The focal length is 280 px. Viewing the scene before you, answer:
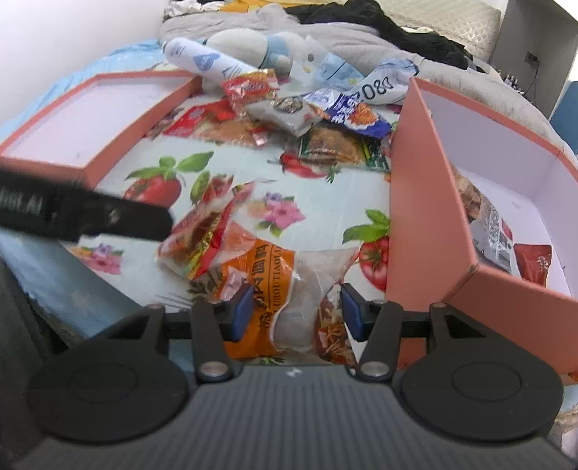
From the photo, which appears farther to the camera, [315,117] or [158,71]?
[158,71]

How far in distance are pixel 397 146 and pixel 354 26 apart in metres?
0.632

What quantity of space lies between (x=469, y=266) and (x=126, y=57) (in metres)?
1.037

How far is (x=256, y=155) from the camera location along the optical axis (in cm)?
33.1

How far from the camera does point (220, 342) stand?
0.069m

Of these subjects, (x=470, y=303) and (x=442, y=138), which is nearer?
(x=470, y=303)

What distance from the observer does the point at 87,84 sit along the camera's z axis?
0.448 meters

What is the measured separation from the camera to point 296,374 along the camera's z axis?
0.056 meters

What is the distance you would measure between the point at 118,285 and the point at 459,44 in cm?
184.4

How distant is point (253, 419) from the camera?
0.140 feet

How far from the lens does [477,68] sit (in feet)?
3.169

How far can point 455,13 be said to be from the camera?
1.106m

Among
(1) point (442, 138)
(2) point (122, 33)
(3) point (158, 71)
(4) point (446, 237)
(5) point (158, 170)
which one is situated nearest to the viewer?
(4) point (446, 237)

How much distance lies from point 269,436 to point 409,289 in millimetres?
146

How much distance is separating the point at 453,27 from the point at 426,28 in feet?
1.453

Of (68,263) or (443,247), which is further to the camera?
(68,263)

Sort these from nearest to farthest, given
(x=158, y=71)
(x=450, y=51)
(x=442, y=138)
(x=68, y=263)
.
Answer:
(x=68, y=263) → (x=442, y=138) → (x=158, y=71) → (x=450, y=51)

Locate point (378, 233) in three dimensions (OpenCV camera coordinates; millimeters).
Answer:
(89, -1, 264)

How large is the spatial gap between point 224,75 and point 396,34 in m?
0.640

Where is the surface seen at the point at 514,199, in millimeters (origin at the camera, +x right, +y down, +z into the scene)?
(379, -56, 342)

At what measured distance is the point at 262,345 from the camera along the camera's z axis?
0.132m

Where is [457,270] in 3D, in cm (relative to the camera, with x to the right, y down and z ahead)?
(7.4, 1.6, 10.3)

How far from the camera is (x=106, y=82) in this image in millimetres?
476
